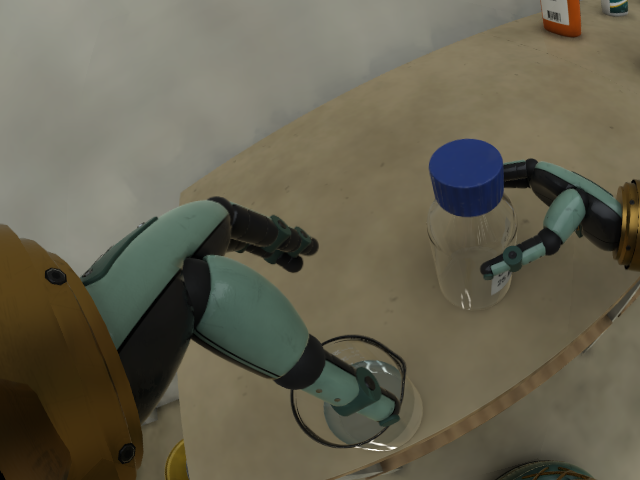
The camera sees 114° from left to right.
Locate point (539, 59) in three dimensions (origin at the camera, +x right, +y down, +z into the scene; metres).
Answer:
(0.417, -0.343, 0.446)

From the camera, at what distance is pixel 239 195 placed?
1.763ft

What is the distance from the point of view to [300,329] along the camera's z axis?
0.09 meters

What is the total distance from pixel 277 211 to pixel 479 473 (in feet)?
3.18

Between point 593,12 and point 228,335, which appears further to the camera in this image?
point 593,12

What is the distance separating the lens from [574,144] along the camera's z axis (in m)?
0.31

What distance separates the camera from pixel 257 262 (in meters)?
0.41

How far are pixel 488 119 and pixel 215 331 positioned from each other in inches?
18.41

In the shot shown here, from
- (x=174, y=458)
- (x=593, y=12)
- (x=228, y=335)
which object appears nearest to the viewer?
(x=228, y=335)

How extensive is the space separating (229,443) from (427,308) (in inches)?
9.30

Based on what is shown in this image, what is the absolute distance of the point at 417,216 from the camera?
1.155 ft

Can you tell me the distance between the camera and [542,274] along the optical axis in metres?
0.25

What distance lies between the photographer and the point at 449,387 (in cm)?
22.9

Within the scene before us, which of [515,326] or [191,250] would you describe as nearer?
[191,250]

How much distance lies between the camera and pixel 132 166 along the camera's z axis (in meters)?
0.63

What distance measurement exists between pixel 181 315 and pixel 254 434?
0.879ft

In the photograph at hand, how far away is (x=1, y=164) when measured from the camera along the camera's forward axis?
47.8 centimetres

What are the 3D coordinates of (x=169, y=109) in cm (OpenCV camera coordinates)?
(-31.1, -26.9, 58.0)

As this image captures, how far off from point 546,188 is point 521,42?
56.0cm

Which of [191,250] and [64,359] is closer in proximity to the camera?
[64,359]

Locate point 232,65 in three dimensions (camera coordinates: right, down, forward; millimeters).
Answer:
(-175, -349, 566)

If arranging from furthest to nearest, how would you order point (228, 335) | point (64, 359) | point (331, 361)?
point (331, 361), point (228, 335), point (64, 359)

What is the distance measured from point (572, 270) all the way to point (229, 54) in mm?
652
